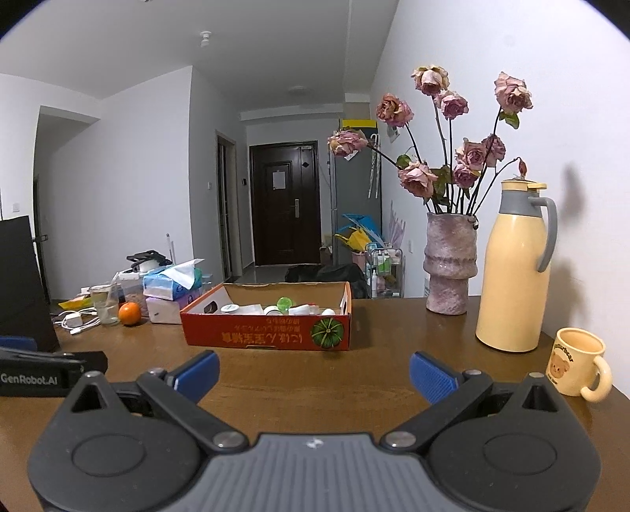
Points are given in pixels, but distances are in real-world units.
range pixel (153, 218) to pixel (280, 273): 6.7 feet
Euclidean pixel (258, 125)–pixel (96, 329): 15.3 feet
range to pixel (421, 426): 0.2 feet
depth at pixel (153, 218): 8.8 feet
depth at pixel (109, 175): 8.3 feet
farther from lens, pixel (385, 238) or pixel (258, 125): pixel (258, 125)
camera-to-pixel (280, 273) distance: 14.0 feet
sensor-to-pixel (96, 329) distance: 2.0 feet
